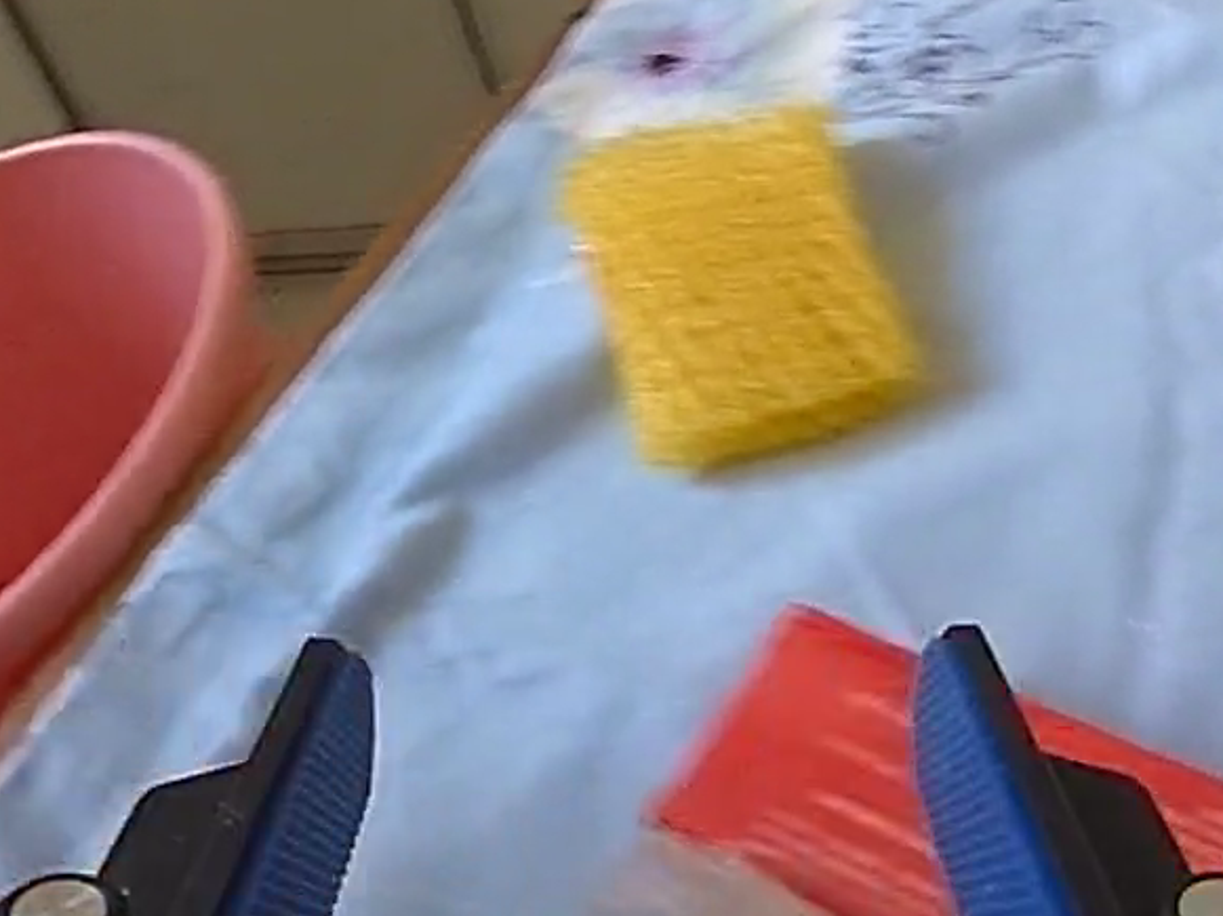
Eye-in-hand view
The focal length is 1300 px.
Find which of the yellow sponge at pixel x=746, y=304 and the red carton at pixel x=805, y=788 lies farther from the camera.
the yellow sponge

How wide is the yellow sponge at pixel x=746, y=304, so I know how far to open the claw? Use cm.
5.3 centimeters

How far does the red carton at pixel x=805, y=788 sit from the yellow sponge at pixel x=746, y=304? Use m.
0.105 meters

